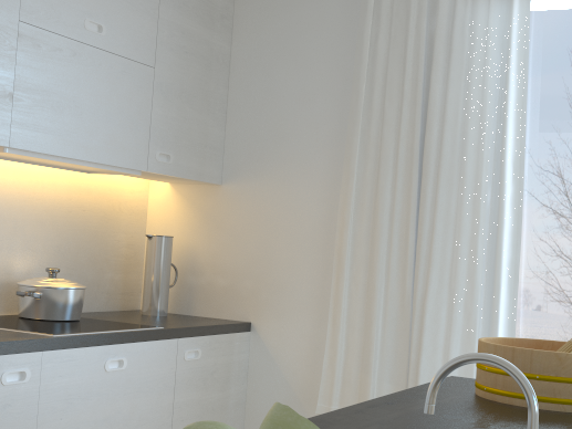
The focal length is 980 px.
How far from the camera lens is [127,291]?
446 centimetres

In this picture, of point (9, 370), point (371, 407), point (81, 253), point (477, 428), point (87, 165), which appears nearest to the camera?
point (477, 428)

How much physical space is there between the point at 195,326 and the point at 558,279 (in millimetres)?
1427

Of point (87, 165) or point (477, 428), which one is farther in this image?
point (87, 165)

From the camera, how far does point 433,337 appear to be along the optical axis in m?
3.82

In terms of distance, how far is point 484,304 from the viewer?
150 inches

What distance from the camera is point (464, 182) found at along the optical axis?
3.83 meters

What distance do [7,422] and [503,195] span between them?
201 centimetres

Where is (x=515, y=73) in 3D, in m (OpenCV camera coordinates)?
(0.88, -0.54, 3.82)

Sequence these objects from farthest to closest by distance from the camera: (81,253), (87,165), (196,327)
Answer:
1. (81,253)
2. (196,327)
3. (87,165)

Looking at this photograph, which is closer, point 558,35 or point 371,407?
point 371,407

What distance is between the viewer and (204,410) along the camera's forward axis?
397 centimetres

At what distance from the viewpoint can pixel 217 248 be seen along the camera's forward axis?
4401 mm

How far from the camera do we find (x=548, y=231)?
387cm

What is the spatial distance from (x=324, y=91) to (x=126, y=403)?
1.59 m

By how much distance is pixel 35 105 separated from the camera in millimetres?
3259

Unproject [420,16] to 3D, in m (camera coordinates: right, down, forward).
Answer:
(0.54, -0.80, 3.98)

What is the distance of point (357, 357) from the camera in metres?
3.99

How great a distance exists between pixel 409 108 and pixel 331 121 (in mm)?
377

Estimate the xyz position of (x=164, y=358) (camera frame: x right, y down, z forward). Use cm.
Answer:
(-46, 55, 368)

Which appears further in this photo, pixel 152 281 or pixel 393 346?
pixel 152 281

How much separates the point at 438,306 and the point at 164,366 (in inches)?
42.7

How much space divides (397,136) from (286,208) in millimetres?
601
